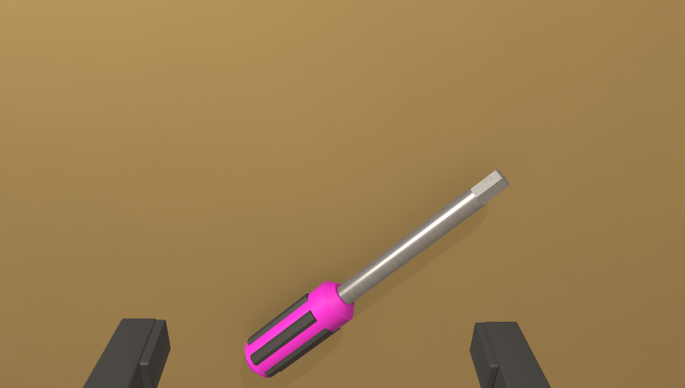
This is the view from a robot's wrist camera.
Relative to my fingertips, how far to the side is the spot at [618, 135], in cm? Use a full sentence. Relative to the jaws, the side-to-side position of the spot at [618, 135] is 9.3 cm right.
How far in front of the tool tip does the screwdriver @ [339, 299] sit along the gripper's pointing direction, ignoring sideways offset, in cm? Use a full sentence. Depth-wise, along the approach, the screwdriver @ [339, 299] lies in front of the fingers by 3.1 cm.
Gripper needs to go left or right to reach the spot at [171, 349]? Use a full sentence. To grasp the spot at [171, 349], the jaws have to slide left.
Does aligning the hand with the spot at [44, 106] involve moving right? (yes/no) No.
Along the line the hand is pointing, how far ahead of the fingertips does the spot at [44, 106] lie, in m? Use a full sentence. Only counting the approach direction, the spot at [44, 106] is forward of the fingertip plane by 0.045 m.
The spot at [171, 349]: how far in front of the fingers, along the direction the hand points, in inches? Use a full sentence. Moving straight along its axis, the tool tip reaches the level of the spot at [171, 349] after 1.7 in.
